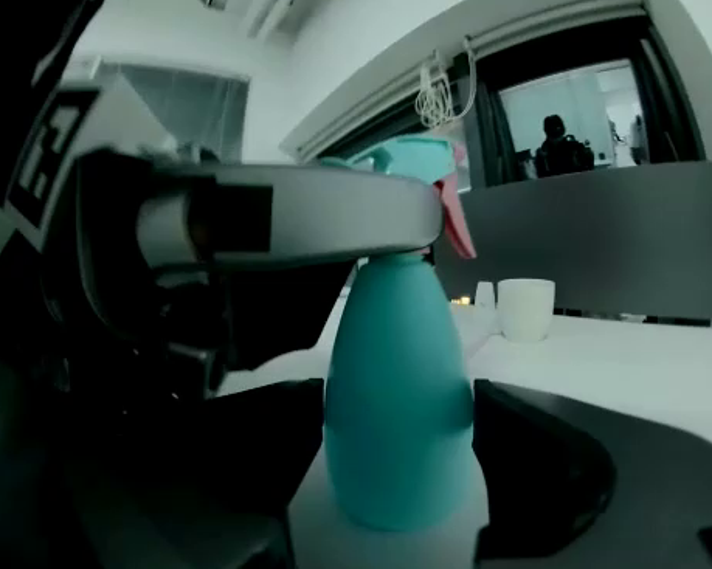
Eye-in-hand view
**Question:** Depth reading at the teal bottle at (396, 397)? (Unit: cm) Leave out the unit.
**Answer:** 7.1

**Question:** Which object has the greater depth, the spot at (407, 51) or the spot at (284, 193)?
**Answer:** spot at (407, 51)

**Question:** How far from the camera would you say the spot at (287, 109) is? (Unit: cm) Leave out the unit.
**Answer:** 145.3

